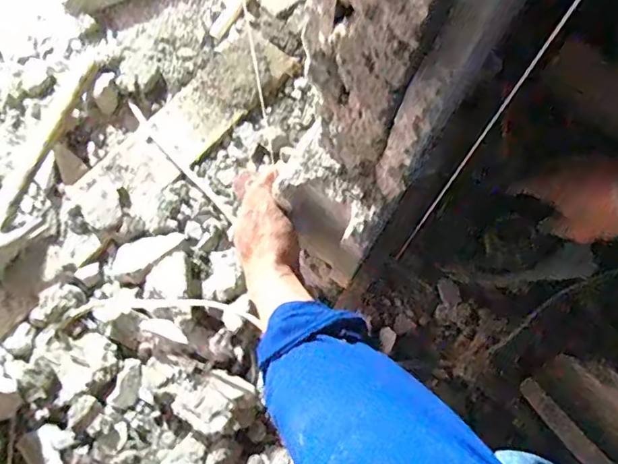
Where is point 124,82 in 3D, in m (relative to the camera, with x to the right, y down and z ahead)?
(-0.274, -0.221, 0.779)

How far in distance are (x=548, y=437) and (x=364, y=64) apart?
19.34 inches

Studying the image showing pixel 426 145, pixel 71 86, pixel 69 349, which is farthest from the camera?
pixel 71 86

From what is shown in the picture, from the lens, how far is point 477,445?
0.264 m

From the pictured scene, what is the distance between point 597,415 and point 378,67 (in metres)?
0.490

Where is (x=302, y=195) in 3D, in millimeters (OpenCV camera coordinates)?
(-5, -30, 435)

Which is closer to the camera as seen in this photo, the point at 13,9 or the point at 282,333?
the point at 282,333

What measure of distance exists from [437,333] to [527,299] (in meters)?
0.116

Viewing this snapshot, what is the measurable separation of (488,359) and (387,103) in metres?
0.413

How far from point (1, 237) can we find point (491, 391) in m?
0.628

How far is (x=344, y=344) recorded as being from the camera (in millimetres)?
344

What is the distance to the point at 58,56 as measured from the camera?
0.835 meters

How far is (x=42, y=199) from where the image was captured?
766 millimetres

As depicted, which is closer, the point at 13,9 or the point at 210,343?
the point at 210,343

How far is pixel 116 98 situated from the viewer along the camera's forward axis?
0.778 meters

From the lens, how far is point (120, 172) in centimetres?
75.2

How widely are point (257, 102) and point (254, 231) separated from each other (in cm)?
38.1

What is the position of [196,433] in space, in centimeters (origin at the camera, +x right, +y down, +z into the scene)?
(-13.2, 23.6, 61.6)

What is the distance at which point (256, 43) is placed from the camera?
0.815 m

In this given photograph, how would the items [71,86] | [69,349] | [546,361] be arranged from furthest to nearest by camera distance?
[71,86], [69,349], [546,361]

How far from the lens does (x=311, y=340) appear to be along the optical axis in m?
0.348

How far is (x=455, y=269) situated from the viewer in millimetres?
651
